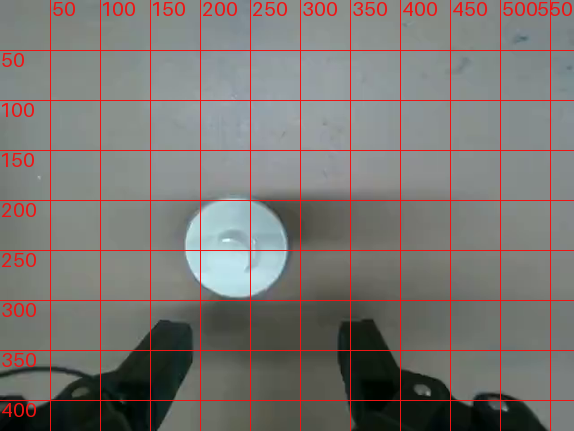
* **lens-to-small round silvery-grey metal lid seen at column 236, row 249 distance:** 198 mm.
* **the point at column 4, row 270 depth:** 215 mm.
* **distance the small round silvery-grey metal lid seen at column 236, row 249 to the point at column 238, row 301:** 38 mm.
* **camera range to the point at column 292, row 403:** 227 mm.
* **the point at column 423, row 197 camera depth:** 203 mm.
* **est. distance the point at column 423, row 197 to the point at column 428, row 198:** 3 mm.
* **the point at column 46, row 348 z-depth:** 223 mm.
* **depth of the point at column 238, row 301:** 216 mm.
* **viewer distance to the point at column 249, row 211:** 201 mm.
